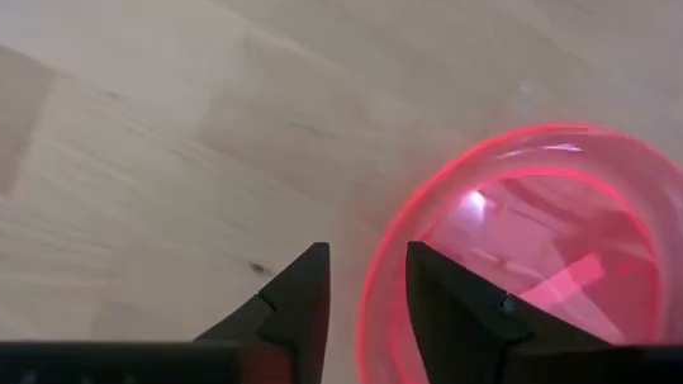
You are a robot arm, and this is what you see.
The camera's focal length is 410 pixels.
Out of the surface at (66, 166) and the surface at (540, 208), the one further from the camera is the surface at (540, 208).
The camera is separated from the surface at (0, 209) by 14.3 cm.
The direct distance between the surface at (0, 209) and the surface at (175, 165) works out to 6.4 cm.
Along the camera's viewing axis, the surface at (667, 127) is 18.3 cm out.
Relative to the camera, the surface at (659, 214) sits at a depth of 18.6 cm.
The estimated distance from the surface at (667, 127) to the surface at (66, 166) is 24.7 cm.
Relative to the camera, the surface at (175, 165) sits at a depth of 15.2 cm.
